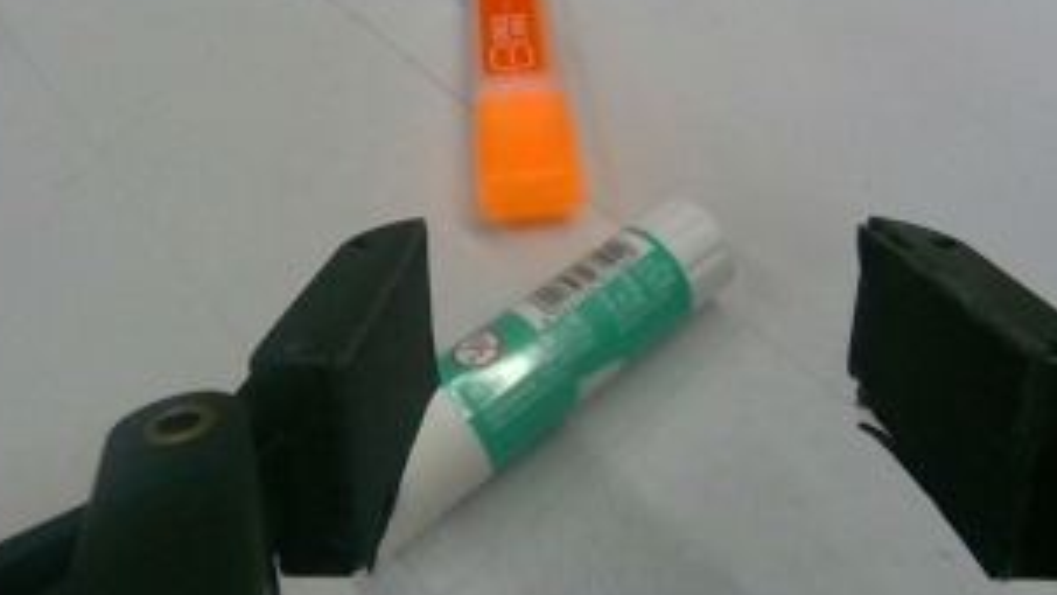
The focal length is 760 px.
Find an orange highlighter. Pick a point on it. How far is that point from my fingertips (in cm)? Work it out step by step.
Where the fingertips would meet: pixel (636, 274), depth ≈ 11.2 cm
Orange highlighter: pixel (530, 173), depth ≈ 18.9 cm
Ahead = object depth - fingertip depth = 18.9 - 11.2 = 7.7 cm
Right of the fingertips ≈ -2.0 cm
Down from the fingertips ≈ -2.0 cm
Total distance = √(ahead² + right² + down²) = √(7.7² + (-2.0)² + (-2.0)²) = 8.2 cm
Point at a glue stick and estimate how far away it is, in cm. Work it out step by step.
Location: (523, 369)
Edge pixels: (492, 319), (567, 412)
Apparent span = √((567 - 492)² + (412 - 319)²) = 119 px
True span ≈ 2.4 cm
Distance from the camera = focal length · true span / apparent span = 760 · 2.4 / 119 = 15.3 cm
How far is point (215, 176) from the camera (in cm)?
21.4
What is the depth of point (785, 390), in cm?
17.1
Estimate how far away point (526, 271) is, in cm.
19.3
